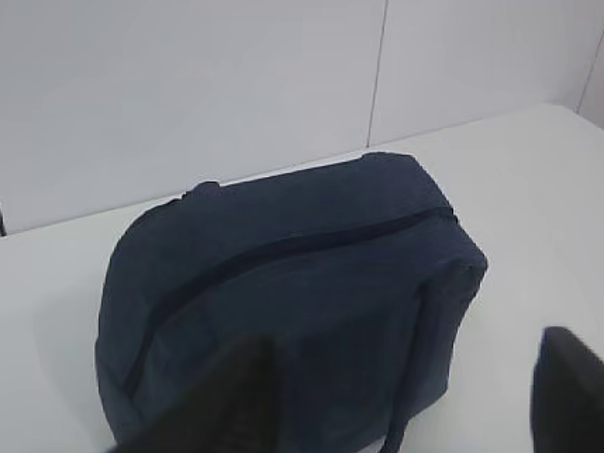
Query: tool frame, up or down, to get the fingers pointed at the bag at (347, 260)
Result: down
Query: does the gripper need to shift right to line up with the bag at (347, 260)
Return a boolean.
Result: false
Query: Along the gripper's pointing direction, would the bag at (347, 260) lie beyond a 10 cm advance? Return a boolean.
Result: true
